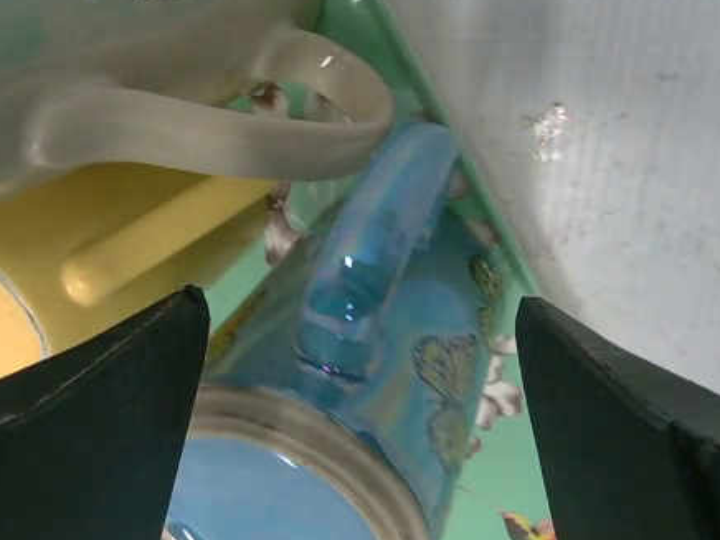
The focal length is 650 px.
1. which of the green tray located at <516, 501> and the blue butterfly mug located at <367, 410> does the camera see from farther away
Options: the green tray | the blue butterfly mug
the green tray
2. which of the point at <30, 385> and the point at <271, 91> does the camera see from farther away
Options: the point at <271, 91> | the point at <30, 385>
the point at <271, 91>
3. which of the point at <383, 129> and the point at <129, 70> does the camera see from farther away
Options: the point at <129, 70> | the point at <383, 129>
the point at <383, 129>
